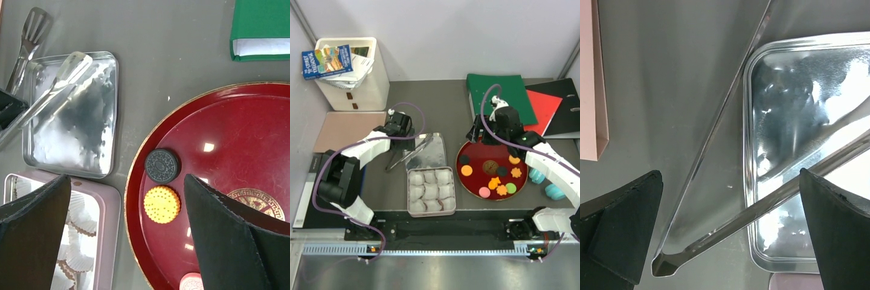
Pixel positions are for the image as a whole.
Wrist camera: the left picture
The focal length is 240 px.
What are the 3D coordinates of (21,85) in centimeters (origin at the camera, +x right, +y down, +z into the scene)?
(-22.6, -10.8, 42.0)

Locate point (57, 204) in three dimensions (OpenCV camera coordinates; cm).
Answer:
(-4.5, 3.0, 11.7)

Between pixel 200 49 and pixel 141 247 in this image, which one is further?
pixel 141 247

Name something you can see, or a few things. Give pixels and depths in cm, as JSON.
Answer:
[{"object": "black cookie", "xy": [161, 165], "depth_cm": 30.0}, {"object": "orange cookie", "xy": [161, 204], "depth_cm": 30.5}]

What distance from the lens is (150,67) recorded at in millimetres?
321

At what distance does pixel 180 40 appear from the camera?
0.303 meters

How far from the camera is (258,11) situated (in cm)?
20.3

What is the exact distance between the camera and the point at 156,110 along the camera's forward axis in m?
0.319

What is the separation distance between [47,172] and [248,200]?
12.02 inches

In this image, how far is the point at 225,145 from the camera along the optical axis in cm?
28.3

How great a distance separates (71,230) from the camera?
0.342 metres

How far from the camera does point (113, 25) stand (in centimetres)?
34.1

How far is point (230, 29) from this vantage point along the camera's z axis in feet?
0.921

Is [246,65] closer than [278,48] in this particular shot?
No

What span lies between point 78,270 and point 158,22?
366 millimetres

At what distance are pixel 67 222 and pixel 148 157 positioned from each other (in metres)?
0.159

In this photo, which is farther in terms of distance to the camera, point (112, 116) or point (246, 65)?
point (112, 116)

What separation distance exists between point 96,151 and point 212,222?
0.279m
